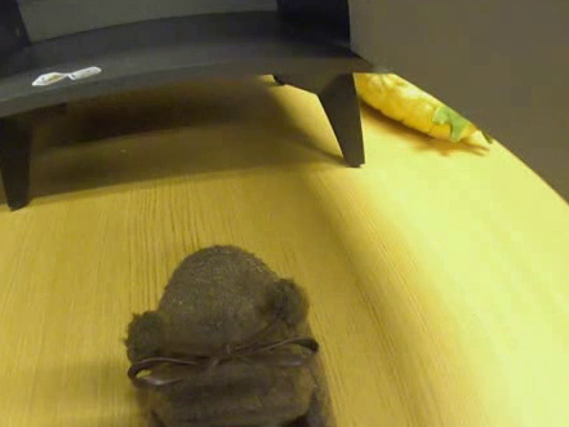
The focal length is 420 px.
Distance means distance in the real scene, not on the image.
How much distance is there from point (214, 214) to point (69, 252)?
0.394 ft

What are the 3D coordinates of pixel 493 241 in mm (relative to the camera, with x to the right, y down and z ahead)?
(186, 18, 337)

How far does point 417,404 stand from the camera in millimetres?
211

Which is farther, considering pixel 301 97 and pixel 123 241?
pixel 301 97

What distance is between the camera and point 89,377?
207 mm

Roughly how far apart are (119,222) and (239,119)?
0.220 meters

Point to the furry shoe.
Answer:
[222,364]

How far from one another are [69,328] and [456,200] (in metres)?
0.351

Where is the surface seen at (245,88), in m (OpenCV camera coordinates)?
(-0.041, -0.197, 0.562)

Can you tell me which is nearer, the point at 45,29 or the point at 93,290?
the point at 93,290

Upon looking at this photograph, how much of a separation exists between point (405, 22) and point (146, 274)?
0.267m

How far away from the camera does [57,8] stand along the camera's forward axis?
0.443 meters

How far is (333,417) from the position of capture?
0.199m

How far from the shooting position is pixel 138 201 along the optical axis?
34.3 cm

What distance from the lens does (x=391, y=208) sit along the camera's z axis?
0.358m

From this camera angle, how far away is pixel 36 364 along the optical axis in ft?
0.686

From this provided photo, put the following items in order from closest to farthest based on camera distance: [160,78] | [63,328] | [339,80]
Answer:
1. [63,328]
2. [160,78]
3. [339,80]

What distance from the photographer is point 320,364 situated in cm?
22.7
